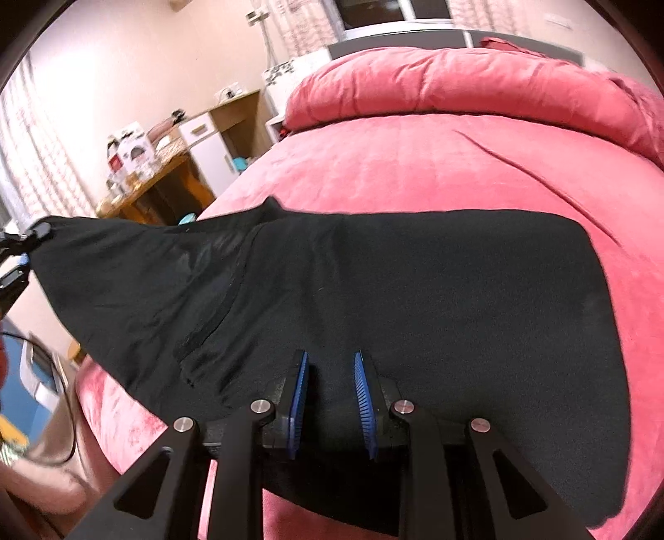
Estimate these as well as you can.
Identify whichever of the spot at pixel (505,116) and the spot at pixel (167,390) lies farther from the camera. Answer: the spot at pixel (505,116)
Checking: how far is the spot at pixel (431,275) from my camera right now? Give it in inches. No need to be exact. Answer: approx. 5 inches
Identify the one closer to the camera: the spot at pixel (180,136) or the spot at pixel (467,450). Answer: the spot at pixel (467,450)
What depth does the camera see the spot at pixel (387,303) at? Give it in inches. No need to be exact. Answer: approx. 5 inches
Where along the depth axis is the spot at pixel (194,354), counting from the camera? Give it in inches. No need to be exact. Answer: approx. 6 inches
